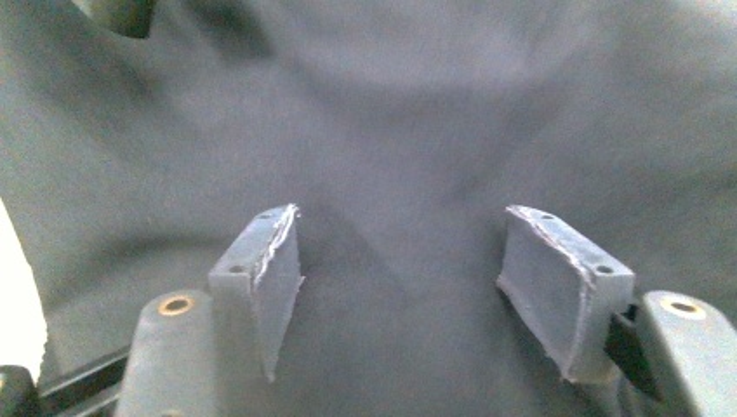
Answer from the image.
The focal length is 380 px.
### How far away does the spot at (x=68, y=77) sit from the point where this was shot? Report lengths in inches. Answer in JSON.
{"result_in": 6.0}

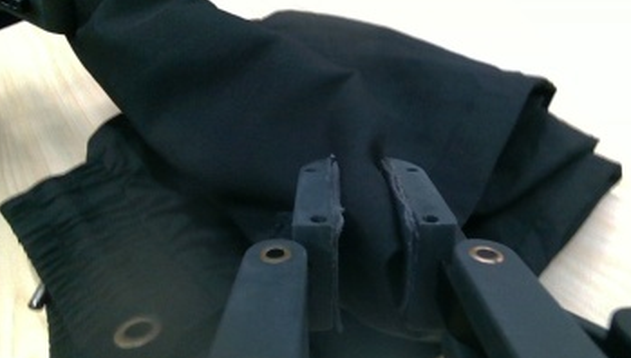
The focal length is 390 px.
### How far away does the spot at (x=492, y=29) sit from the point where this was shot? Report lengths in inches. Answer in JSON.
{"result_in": 12.4}

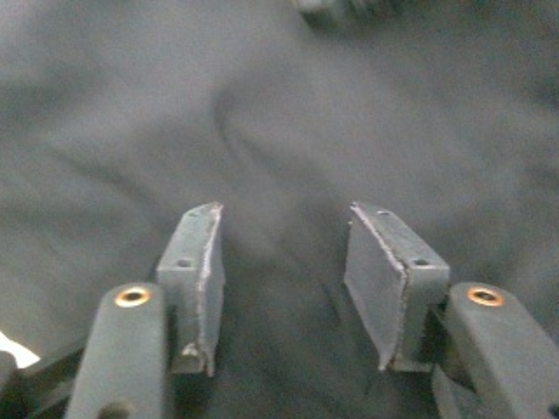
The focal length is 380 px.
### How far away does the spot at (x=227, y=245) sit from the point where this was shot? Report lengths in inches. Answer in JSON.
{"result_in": 4.8}

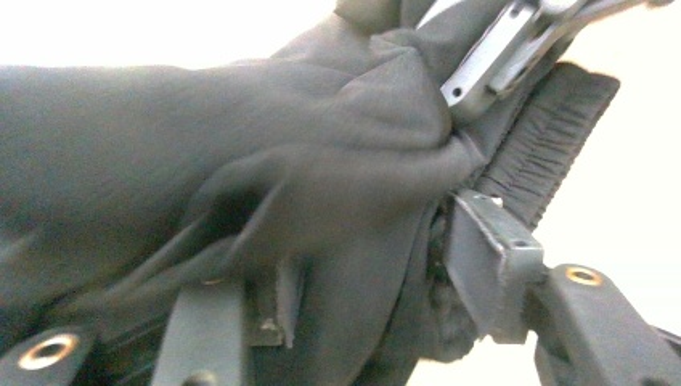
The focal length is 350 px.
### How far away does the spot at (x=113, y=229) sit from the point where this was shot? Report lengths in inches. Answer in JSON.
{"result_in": 2.7}

